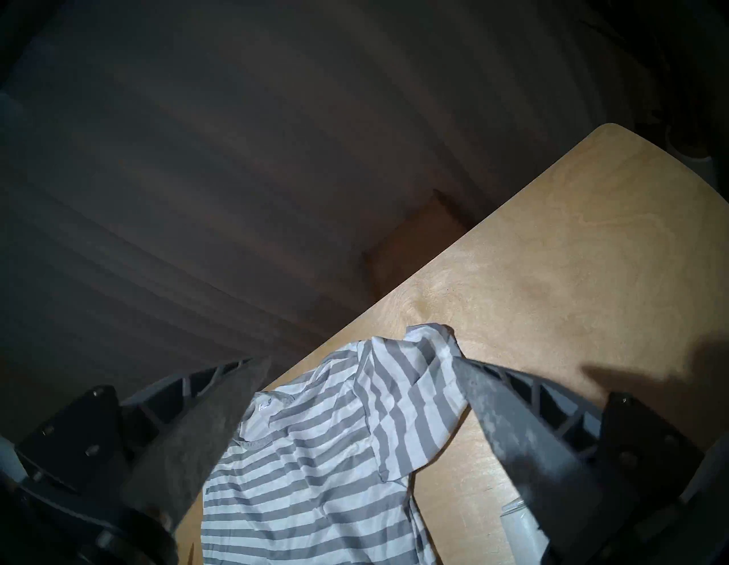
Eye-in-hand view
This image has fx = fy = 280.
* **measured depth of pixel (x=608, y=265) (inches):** 8.4
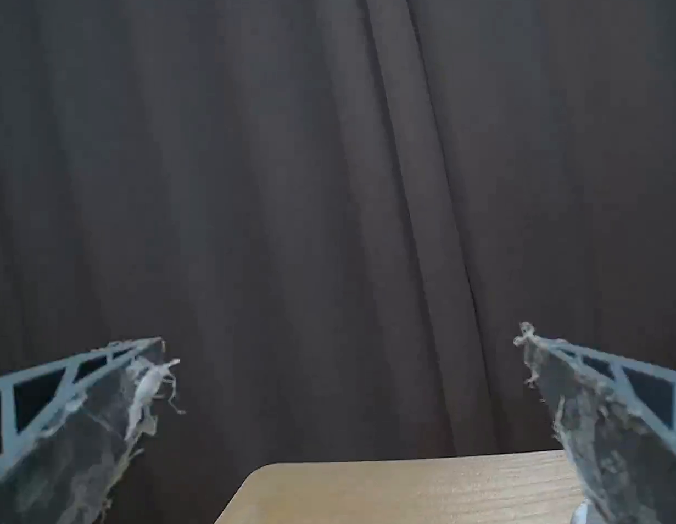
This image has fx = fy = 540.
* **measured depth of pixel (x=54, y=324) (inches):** 46.0
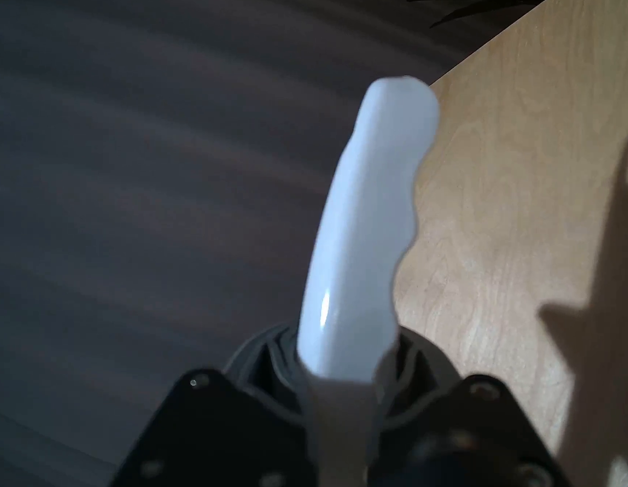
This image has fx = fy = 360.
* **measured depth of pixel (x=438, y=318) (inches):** 8.4
